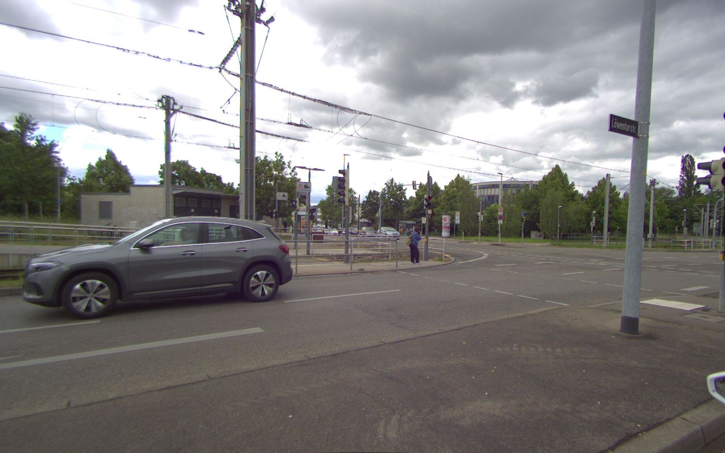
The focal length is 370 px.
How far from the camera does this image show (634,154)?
16.0 ft

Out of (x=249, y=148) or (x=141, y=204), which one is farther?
(x=141, y=204)

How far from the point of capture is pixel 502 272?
12.4m

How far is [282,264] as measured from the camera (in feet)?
24.9

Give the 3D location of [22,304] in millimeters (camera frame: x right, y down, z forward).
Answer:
(-5995, 1259, 6504)

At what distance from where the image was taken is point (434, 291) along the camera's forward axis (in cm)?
854

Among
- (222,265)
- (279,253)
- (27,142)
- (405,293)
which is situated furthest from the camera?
(27,142)

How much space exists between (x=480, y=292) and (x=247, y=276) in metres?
5.06

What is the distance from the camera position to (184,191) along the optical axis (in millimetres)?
27889

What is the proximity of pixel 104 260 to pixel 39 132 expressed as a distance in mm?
27159

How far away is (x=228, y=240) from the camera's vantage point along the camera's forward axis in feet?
23.4

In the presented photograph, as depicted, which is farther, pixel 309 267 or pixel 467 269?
pixel 467 269

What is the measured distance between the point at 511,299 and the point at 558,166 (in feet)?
223

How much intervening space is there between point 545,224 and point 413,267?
50680 mm

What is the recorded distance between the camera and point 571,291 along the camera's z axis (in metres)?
8.83

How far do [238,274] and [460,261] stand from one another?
1087cm

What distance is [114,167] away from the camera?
4167 cm

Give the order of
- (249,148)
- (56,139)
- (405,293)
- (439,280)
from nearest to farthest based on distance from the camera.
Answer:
(405,293) < (439,280) < (249,148) < (56,139)

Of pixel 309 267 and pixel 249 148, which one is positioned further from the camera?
pixel 249 148

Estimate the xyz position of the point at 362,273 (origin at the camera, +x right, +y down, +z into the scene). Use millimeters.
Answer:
(-86, 1287, 11232)

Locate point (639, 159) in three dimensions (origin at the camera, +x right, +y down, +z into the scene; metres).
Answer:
(3.65, -0.90, 4.94)

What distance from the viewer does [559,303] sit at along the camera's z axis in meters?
6.81

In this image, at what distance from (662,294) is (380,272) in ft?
23.2
